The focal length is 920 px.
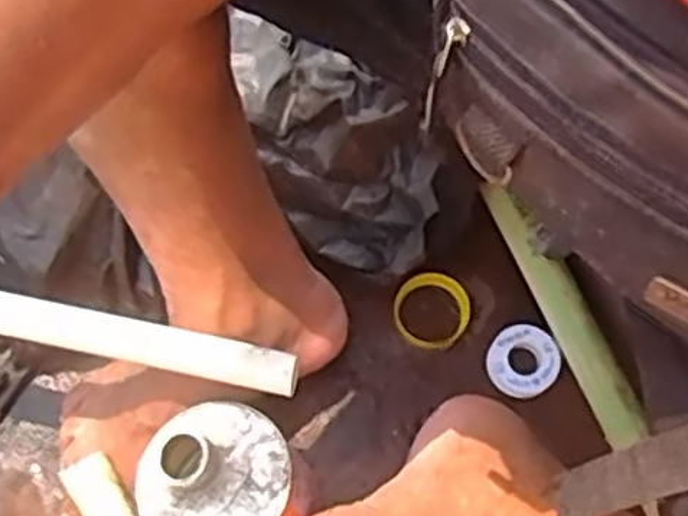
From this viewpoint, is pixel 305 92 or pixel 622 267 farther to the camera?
pixel 305 92

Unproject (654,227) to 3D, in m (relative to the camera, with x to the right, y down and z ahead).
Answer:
(0.101, -0.010, 0.299)

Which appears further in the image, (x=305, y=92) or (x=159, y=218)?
(x=305, y=92)

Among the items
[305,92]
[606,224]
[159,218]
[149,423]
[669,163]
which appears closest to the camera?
[669,163]

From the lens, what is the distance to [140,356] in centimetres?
57.5

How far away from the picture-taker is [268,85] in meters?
0.708

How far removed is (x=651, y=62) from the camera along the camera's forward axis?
10.61 inches

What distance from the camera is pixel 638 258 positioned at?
31.7 centimetres

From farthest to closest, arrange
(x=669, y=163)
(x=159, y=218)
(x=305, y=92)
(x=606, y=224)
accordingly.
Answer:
1. (x=305, y=92)
2. (x=159, y=218)
3. (x=606, y=224)
4. (x=669, y=163)

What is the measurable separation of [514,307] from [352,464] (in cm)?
17.1

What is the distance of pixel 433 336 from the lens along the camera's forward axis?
70.2 centimetres

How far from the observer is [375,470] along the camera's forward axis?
2.168 feet

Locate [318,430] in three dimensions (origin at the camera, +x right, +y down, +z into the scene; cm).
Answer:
(-1.9, 12.6, 66.7)

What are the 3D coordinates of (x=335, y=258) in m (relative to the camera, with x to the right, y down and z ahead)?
(-0.006, 0.001, 0.676)

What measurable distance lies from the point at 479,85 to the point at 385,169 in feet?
1.118

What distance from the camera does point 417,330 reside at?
702 mm

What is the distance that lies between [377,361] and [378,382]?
0.054 ft

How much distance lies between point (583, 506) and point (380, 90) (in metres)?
0.370

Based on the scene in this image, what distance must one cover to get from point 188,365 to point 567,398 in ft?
0.913

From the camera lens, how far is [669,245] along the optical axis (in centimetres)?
30.0

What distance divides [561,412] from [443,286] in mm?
130

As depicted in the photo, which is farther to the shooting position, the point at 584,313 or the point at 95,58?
the point at 584,313

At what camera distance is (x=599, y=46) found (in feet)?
0.903
